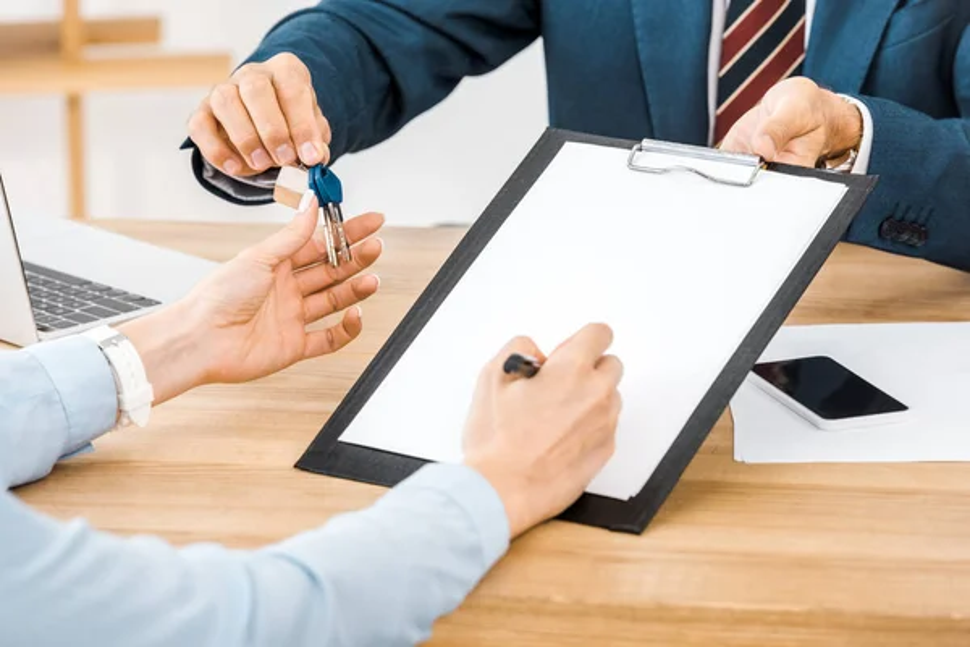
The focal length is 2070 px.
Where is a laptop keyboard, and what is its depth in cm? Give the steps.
Location: (75, 300)
Edge pixels: (29, 293), (157, 304)
Size in pixels = sqrt((157 - 29)**2 + (304 - 293)**2) = 128 px
Real size ~ 9.7 cm
Depth = focal length * real size / size in pixels = 2070 * 9.7 / 128 = 156.9 cm
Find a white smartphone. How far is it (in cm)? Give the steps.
Location: (828, 393)
Edge pixels: (752, 371), (906, 416)
Size in pixels = sqrt((906 - 752)**2 + (416 - 371)**2) = 160 px
Real size ~ 10.7 cm
Depth = focal length * real size / size in pixels = 2070 * 10.7 / 160 = 138.4 cm
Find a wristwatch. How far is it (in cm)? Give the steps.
Location: (125, 376)
Edge pixels: (105, 325), (144, 426)
Size in pixels = sqrt((144 - 105)**2 + (426 - 325)**2) = 108 px
Real size ~ 7.0 cm
Depth = focal length * real size / size in pixels = 2070 * 7.0 / 108 = 134.2 cm
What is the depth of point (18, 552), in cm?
104.6
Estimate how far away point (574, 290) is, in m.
1.356
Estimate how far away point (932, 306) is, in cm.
157.0
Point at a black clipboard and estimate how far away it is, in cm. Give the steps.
Location: (466, 256)
Edge pixels: (296, 465), (873, 183)
Size in pixels = sqrt((873 - 296)**2 + (465 - 183)**2) = 642 px
Real size ~ 40.4 cm
Depth = focal length * real size / size in pixels = 2070 * 40.4 / 642 = 130.3 cm
